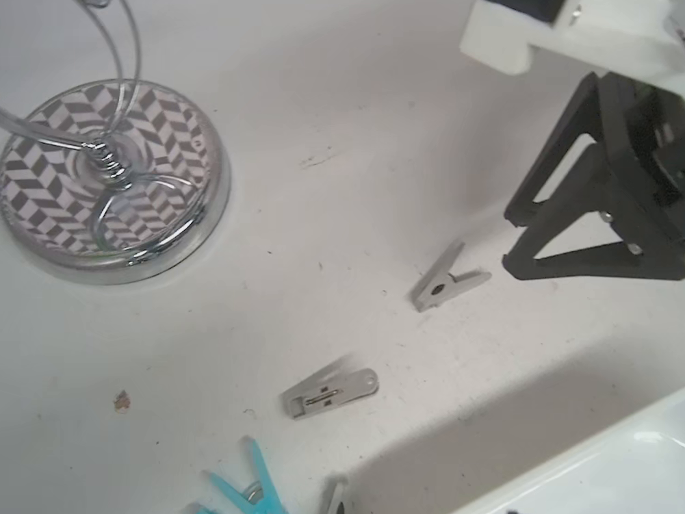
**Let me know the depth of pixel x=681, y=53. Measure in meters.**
about 0.171 m

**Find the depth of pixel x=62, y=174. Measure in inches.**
about 12.1 in

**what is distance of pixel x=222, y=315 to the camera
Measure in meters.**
about 0.301 m

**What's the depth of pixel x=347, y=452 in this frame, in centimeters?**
about 27.6 cm

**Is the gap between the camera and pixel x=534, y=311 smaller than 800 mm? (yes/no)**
yes

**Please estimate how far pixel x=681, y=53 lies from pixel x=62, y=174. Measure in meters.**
about 0.341 m

